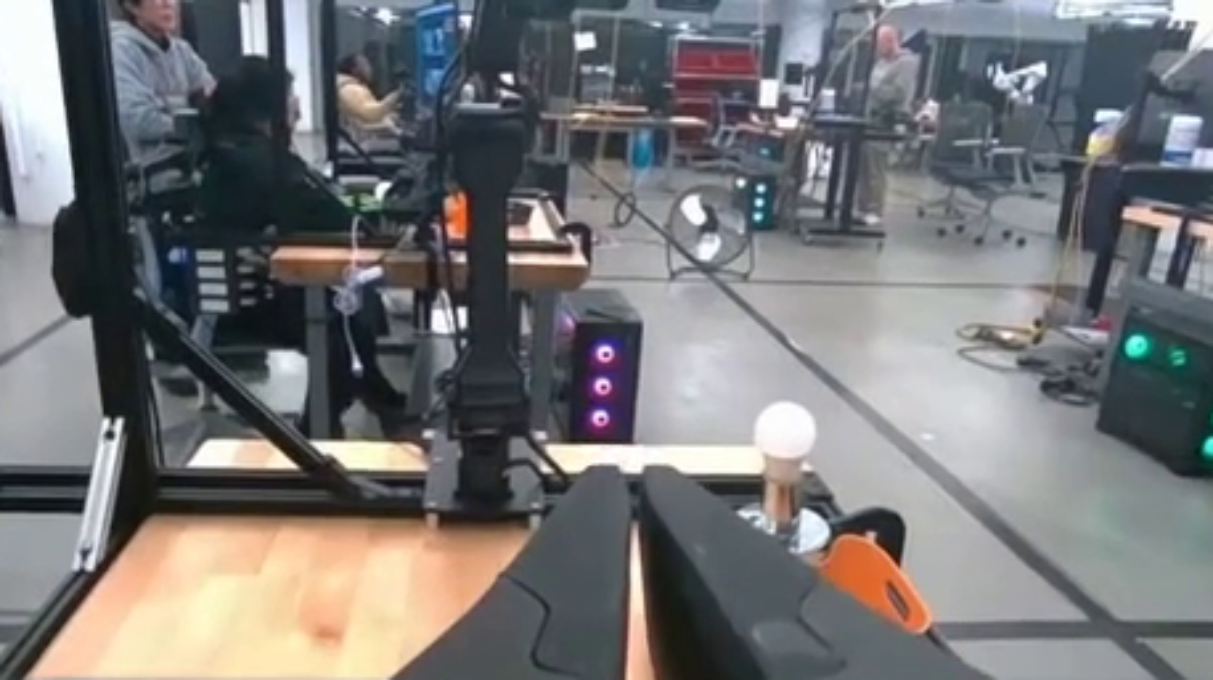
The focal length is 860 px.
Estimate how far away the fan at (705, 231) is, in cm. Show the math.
True span: about 53.8 cm
Edges: (668, 231), (748, 231)
Span in pixels = 748 - 668 = 80 px
Depth = focal length * true span / span in pixels = 860 * 53.8 / 80 = 578.4 cm
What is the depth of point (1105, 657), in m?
2.115
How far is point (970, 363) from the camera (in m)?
4.323
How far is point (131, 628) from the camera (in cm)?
71.3
